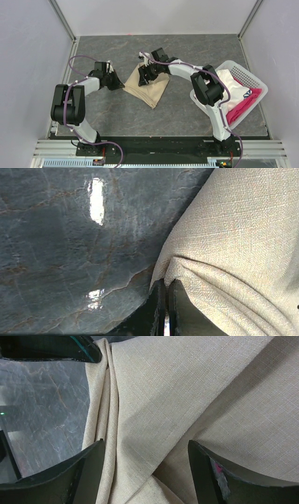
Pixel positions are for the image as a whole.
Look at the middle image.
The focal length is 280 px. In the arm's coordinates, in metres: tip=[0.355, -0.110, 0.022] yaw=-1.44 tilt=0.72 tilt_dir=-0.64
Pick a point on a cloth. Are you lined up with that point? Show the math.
Cloth: pixel (259, 223)
Going straight down, the gripper lands at: (156, 276)
Gap right in the picture ~ 0.050 m
Gap up in the picture ~ 0.031 m
Picture right, in the arm's axes = (cos(yaw), sin(yaw)) = (cos(-1.44), sin(-1.44)) = (0.130, -0.991)
Picture up, in the arm's axes = (-sin(yaw), cos(yaw)) = (0.991, 0.130)
Move = gap right * picture right + gap up * picture up = 0.050 * (0.130, -0.991) + 0.031 * (0.991, 0.130) = (0.037, -0.046) m
New position = tip + move = (0.355, -0.110) + (0.037, -0.046) = (0.392, -0.156) m
Length of the move = sqrt(0.037**2 + (-0.046)**2) = 0.059 m
Lined up (within 0.02 m)? 0.059 >= 0.02, so no
